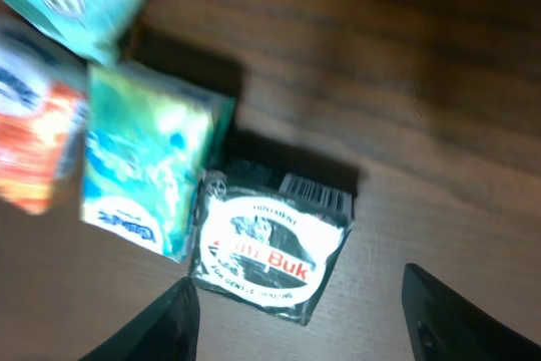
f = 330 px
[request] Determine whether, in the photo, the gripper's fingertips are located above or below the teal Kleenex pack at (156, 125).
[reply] below
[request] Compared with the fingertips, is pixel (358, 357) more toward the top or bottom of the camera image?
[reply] bottom
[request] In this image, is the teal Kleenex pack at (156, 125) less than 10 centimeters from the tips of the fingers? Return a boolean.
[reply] true
